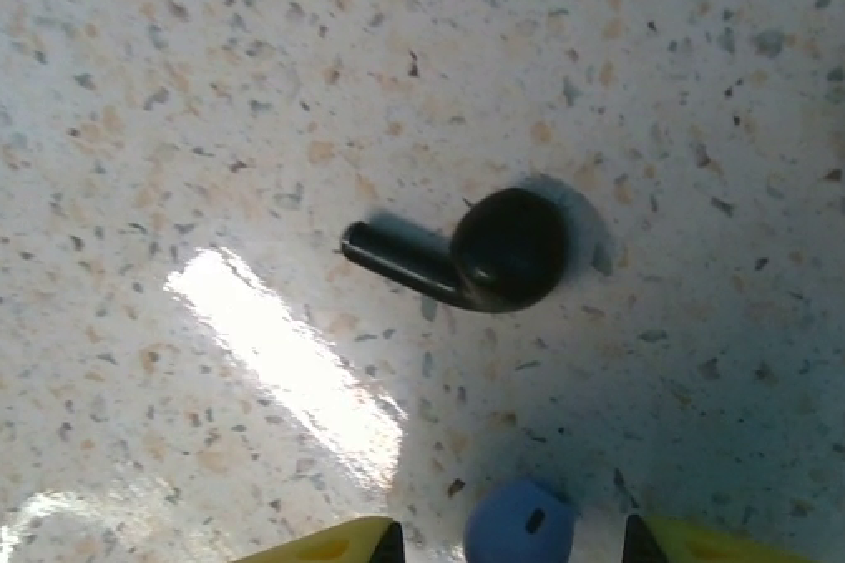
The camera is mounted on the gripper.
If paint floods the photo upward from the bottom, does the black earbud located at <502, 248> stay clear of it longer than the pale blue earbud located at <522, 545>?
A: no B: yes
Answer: B
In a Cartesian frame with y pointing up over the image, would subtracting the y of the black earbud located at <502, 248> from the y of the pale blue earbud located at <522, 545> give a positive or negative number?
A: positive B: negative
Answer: B
